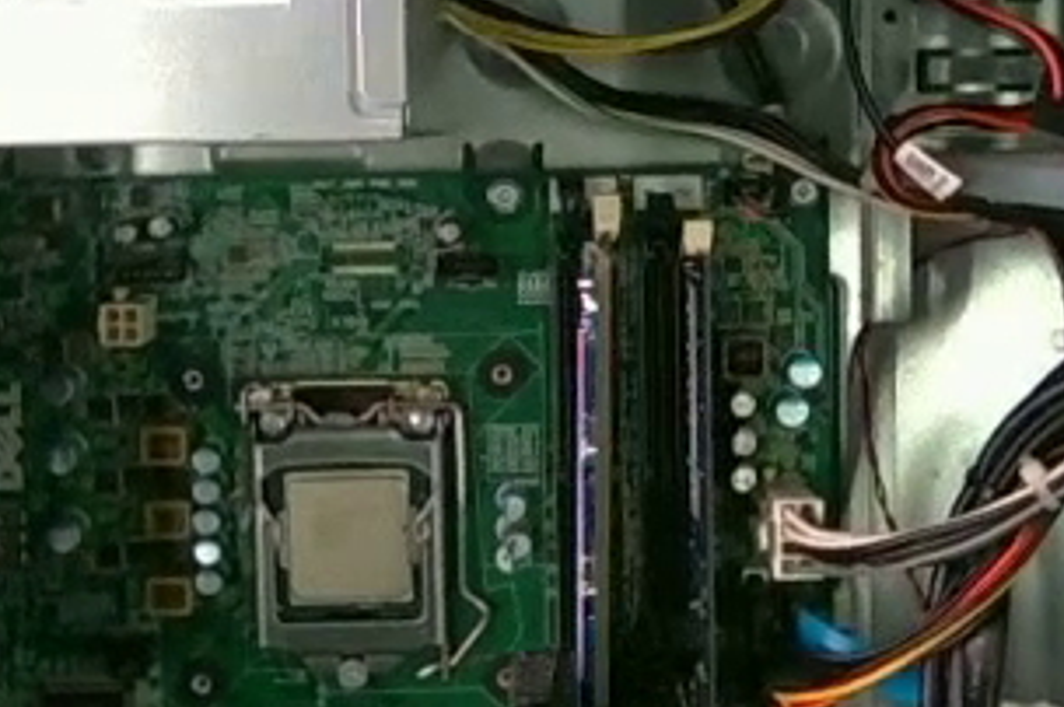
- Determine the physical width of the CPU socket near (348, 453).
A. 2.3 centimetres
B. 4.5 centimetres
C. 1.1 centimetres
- B
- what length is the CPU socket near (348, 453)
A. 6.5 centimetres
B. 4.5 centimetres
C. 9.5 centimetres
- A
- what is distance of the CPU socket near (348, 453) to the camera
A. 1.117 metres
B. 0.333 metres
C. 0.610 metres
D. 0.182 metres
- B
